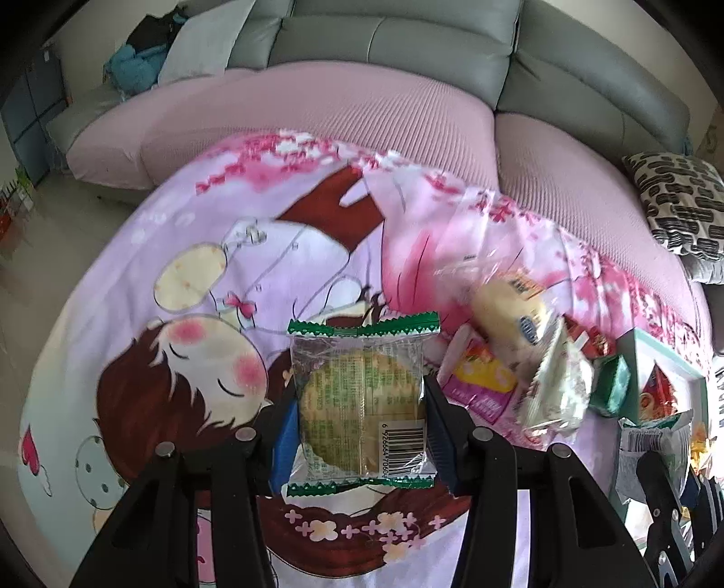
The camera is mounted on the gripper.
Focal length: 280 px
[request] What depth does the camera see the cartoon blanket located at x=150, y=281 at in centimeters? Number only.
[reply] 18.5
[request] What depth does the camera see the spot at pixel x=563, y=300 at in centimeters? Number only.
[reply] 21.8
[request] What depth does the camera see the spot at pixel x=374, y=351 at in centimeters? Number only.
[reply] 10.7
